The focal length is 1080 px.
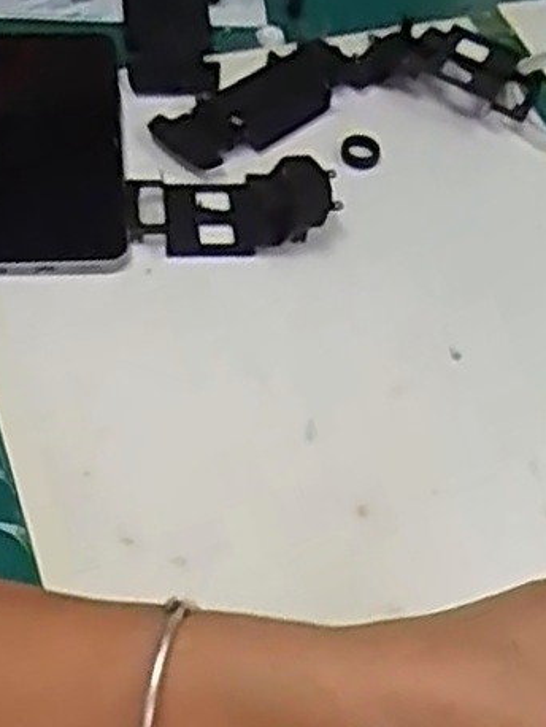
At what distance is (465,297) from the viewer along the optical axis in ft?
1.67

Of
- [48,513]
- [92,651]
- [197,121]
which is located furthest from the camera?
[197,121]

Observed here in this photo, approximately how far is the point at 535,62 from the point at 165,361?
11.36 inches

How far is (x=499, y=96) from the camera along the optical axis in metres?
0.58

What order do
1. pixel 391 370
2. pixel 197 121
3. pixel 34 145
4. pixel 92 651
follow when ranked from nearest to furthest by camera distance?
pixel 92 651 → pixel 391 370 → pixel 197 121 → pixel 34 145

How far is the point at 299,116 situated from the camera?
56.8 cm

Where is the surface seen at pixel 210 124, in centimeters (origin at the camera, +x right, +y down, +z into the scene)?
(-3.2, -12.0, 56.0)

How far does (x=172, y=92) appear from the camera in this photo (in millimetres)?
575

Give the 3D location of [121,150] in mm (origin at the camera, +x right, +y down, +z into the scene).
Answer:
(-73, -102, 527)

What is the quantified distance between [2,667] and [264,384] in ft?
0.62

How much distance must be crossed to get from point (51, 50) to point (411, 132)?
21.3 centimetres

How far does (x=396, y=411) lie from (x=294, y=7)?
0.881ft

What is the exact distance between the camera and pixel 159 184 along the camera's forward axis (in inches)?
20.65

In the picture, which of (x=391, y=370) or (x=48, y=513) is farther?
(x=391, y=370)

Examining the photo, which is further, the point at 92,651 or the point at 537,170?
the point at 537,170

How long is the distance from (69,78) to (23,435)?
0.957ft

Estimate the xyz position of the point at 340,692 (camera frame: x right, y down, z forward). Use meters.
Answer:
(0.019, 0.094, 0.301)

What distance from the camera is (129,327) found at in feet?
1.55

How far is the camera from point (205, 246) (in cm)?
51.2

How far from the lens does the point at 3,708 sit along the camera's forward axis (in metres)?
0.31

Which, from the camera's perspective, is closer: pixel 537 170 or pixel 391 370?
pixel 391 370

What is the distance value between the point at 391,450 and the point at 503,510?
2.06 inches

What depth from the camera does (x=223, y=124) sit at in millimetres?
559
